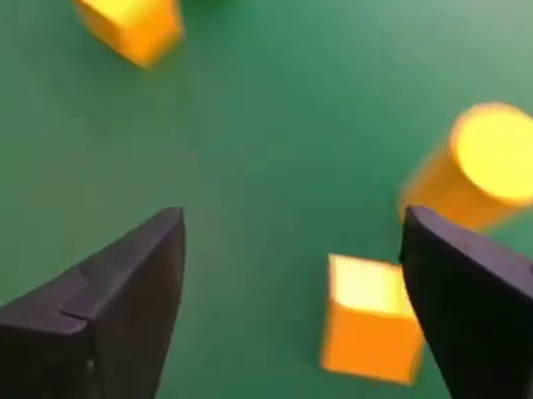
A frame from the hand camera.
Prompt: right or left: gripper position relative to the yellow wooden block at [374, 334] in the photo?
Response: Left

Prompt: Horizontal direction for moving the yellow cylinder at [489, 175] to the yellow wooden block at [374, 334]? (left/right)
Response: Left

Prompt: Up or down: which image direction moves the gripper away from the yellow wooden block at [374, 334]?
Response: Up

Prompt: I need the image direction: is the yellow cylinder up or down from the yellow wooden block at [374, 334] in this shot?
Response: Up

